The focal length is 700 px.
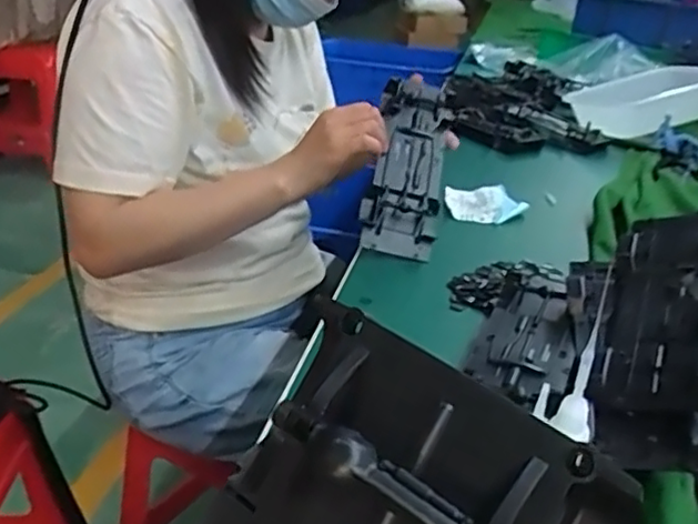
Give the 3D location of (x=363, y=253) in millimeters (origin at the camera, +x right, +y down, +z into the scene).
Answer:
(14, -8, 693)

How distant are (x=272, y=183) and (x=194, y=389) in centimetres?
25.2

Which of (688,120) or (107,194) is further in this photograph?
(688,120)

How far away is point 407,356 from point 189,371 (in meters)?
0.691

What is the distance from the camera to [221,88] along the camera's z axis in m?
0.732

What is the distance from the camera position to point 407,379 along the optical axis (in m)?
0.143

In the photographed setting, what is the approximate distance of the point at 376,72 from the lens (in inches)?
85.71

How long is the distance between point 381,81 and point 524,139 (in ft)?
3.838

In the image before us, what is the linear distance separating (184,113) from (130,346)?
0.287 meters

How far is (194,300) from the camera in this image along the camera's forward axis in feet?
2.615

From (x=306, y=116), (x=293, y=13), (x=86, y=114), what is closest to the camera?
(x=86, y=114)

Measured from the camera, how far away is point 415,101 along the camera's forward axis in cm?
73.3

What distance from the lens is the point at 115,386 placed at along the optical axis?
32.13 inches

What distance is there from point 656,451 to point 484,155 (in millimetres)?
717

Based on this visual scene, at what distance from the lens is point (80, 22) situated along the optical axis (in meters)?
0.670

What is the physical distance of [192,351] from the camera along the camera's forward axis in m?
0.802

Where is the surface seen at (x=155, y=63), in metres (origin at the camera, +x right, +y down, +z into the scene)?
(-0.185, -0.190, 0.670)

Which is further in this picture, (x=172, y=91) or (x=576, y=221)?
(x=576, y=221)

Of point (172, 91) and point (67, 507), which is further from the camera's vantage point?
point (67, 507)

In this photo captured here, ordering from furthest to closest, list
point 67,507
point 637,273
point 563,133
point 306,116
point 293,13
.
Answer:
1. point 563,133
2. point 67,507
3. point 306,116
4. point 293,13
5. point 637,273

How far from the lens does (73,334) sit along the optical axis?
177.1cm

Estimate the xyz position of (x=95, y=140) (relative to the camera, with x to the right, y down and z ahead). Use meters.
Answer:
(-0.238, -0.115, 0.661)

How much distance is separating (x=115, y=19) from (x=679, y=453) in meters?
0.585
